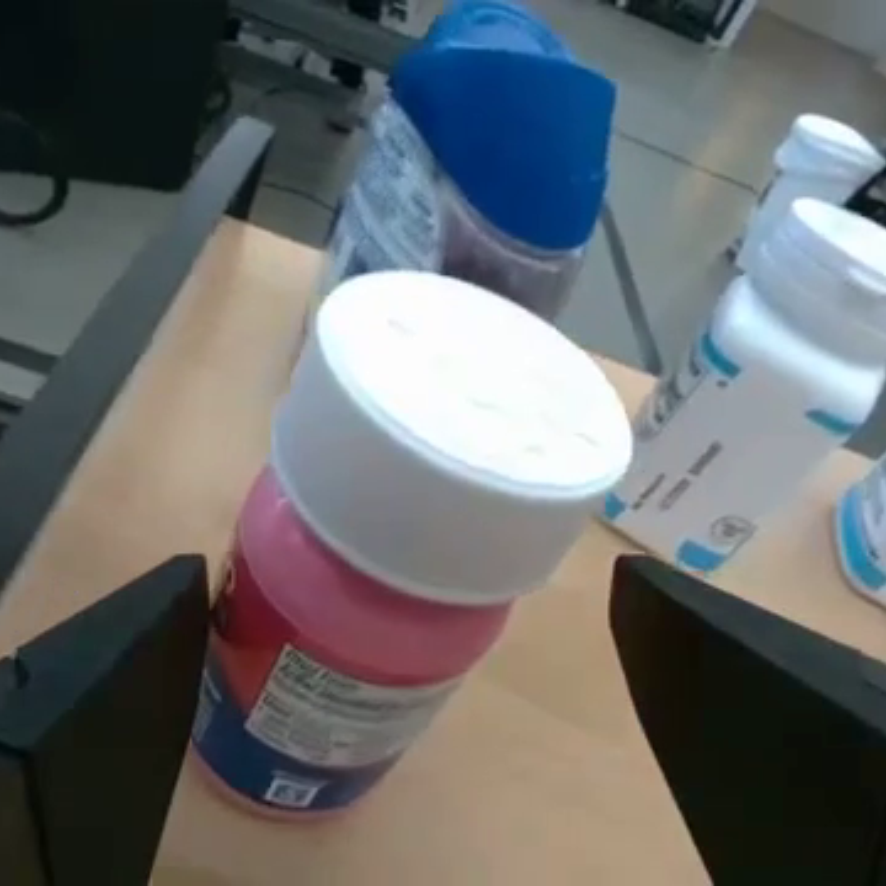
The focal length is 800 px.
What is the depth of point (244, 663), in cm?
10.7
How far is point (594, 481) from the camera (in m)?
0.084
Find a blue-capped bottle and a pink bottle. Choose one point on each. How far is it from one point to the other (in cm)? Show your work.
Blue-capped bottle: at (478, 188), depth ≈ 15.2 cm
Pink bottle: at (451, 427), depth ≈ 8.2 cm
Offset in the image plane ≈ 4.9 cm
Depth offset = 15.2 - 8.2 = 7.0 cm
Distance = √(offset in the image plane² + depth offset²) = √(4.9² + 7.0²) = 8.5 cm
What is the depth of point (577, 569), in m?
0.187
